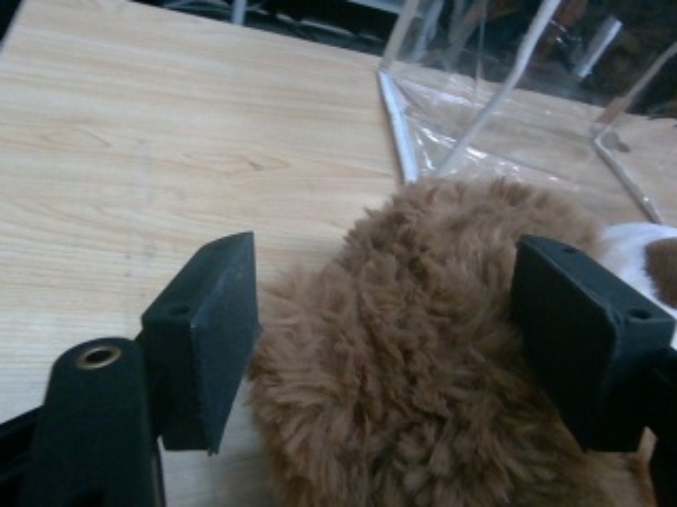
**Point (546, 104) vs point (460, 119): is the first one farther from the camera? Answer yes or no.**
yes

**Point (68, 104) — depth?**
Maybe 260 millimetres.

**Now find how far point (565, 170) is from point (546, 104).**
About 139 millimetres apart.

